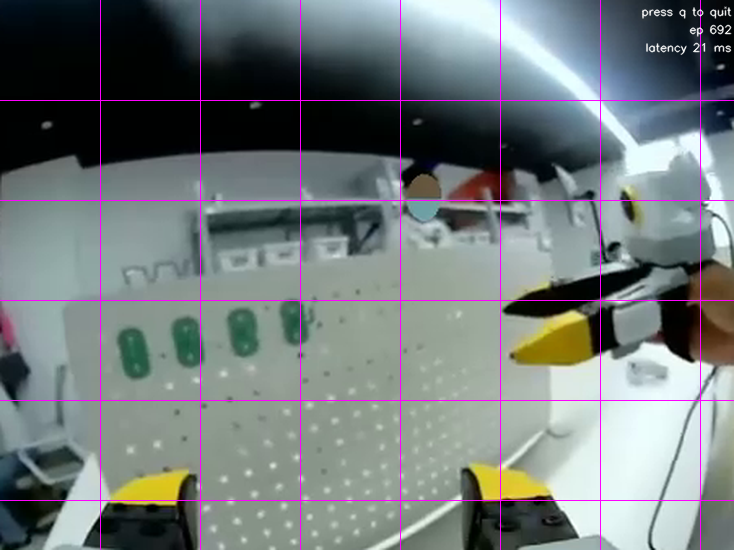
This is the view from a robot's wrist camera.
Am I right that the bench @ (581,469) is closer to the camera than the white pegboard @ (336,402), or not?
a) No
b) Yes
a

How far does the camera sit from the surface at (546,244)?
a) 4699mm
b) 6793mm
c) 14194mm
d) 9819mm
a

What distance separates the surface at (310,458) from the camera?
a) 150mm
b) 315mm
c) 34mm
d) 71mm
b

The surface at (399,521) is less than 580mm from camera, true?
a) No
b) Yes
b

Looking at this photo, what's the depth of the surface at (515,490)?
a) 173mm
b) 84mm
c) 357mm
b

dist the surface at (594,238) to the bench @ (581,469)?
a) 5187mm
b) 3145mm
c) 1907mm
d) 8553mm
a

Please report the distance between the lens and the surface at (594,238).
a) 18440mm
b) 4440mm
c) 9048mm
b

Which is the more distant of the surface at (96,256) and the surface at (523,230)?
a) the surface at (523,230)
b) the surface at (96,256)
a

